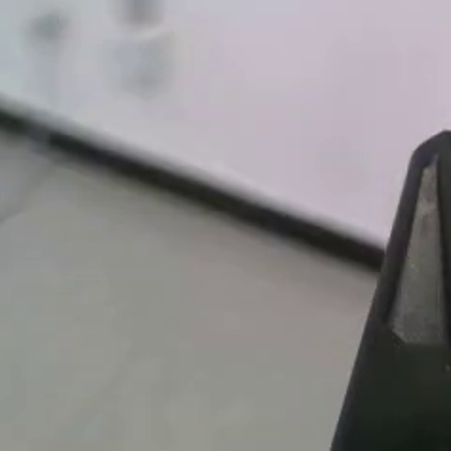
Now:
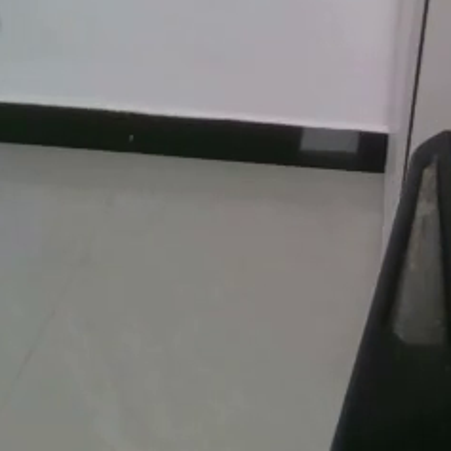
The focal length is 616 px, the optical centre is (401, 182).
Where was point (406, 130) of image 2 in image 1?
out of view
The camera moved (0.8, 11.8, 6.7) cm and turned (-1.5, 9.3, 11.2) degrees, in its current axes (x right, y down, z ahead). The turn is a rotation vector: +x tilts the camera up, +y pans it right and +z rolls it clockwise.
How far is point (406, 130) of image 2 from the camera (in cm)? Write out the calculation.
Same point in image 1: out of view, so can't triangulate
Depth ~ 54.5 cm
